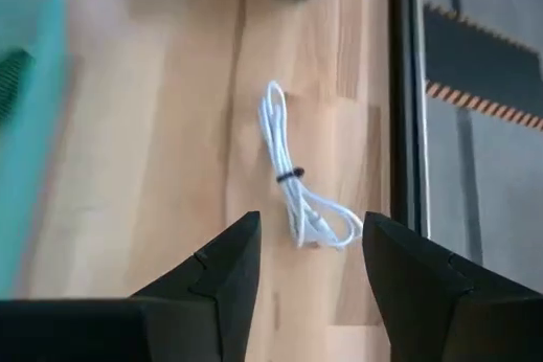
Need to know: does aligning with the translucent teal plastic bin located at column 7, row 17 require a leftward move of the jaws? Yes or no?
yes
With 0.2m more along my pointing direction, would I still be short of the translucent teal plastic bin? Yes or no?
no
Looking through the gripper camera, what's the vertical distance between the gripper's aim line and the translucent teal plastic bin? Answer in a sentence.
It's 0.070m up.
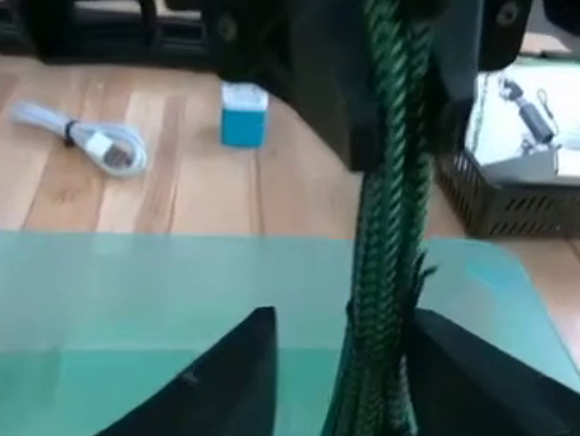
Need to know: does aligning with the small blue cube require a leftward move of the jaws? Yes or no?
yes
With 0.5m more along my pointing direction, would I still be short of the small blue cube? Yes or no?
no
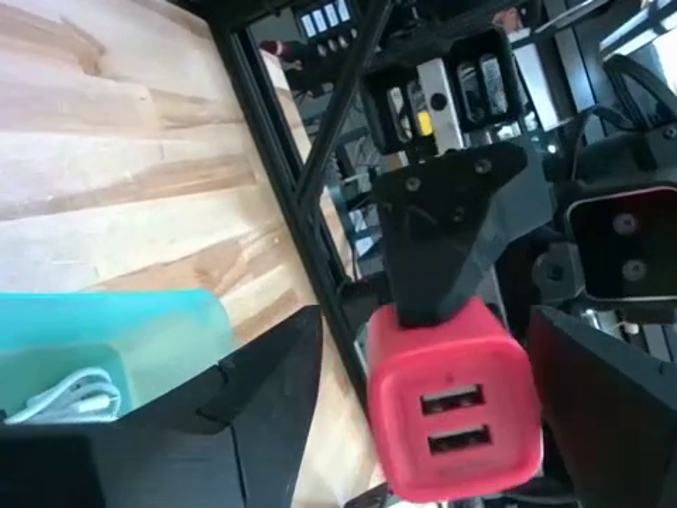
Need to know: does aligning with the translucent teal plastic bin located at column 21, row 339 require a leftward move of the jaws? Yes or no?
yes
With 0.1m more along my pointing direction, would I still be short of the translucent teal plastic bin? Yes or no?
no
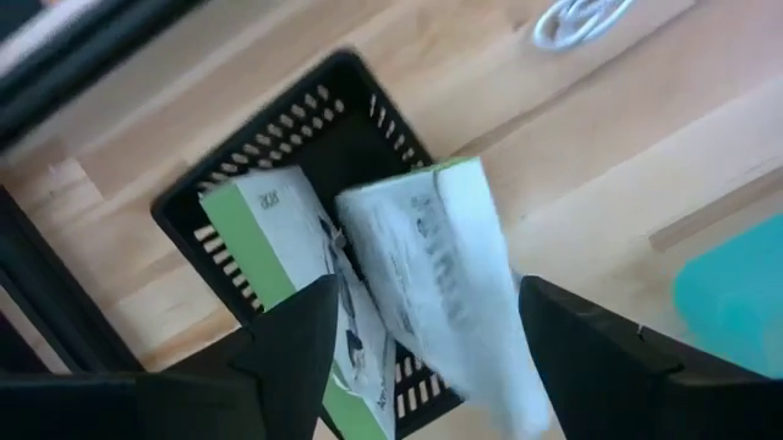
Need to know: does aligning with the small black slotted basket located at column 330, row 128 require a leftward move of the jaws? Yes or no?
yes
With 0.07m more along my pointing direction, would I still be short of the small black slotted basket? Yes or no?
yes
